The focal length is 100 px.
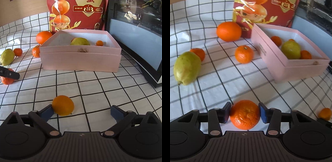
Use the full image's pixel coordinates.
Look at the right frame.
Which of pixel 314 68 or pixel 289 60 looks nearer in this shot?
pixel 289 60

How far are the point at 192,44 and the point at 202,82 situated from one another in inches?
5.57

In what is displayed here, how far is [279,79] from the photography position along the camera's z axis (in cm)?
20.6

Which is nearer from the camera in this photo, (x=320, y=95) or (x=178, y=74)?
(x=178, y=74)

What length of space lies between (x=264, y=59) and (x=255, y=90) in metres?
0.098

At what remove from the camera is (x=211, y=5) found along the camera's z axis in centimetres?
24.2

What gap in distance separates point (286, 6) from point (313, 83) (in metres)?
0.274

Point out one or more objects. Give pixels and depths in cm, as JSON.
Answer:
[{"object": "checked cloth", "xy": [217, 72], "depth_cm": 21.1}, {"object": "pear", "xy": [187, 68], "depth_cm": 14.9}, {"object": "mandarin", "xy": [245, 115], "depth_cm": 11.3}]

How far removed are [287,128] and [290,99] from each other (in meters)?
0.066

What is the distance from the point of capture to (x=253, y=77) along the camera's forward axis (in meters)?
0.218

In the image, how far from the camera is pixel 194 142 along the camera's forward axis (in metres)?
0.045

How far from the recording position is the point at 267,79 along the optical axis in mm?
221

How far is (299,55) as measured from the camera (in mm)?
251

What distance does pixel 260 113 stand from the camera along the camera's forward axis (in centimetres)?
12.3

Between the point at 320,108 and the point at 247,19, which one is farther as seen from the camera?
the point at 247,19

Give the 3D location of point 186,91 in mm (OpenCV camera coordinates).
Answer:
(-129, 21, 167)

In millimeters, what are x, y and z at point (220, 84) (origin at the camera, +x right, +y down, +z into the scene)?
(-63, 6, 193)

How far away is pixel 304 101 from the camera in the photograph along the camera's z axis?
198 millimetres
